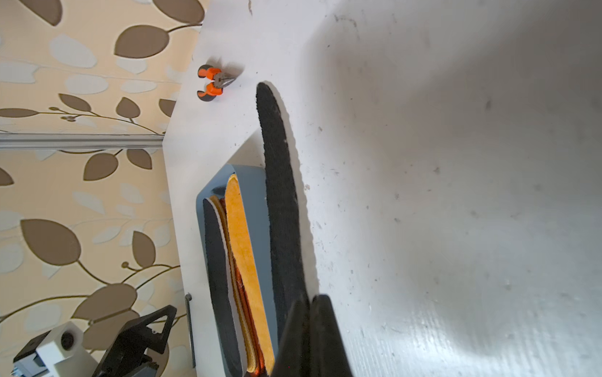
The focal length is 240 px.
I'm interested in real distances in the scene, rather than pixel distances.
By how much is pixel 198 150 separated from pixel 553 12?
0.467 m

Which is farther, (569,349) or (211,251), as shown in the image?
(211,251)

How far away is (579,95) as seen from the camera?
0.094 metres

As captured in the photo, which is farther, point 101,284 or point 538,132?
point 101,284

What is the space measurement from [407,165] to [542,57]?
0.248ft

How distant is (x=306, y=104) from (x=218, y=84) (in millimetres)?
184

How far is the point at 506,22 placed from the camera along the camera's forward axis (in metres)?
0.108

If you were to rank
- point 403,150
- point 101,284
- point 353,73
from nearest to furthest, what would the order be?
1. point 403,150
2. point 353,73
3. point 101,284

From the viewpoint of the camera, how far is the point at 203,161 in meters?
0.446

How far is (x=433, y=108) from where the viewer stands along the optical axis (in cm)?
13.7

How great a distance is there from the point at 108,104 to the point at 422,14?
2.445 feet

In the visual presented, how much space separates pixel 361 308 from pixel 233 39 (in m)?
0.323

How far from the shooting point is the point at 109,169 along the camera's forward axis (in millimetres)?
776

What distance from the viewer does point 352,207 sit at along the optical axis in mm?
192

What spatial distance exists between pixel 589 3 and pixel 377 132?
0.103 m

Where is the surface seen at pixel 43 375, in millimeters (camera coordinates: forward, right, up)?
(309, -305, -206)

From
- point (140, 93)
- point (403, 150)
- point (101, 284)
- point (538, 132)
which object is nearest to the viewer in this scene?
point (538, 132)

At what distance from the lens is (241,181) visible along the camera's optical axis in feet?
0.884

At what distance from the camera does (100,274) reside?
0.717 metres

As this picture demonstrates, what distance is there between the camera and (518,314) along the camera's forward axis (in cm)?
12.0

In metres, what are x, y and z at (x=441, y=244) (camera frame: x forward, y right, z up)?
(0.144, 0.084, -0.031)

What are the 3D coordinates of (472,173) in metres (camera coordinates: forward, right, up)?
(0.127, 0.092, 0.008)

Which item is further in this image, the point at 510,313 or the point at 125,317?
the point at 125,317
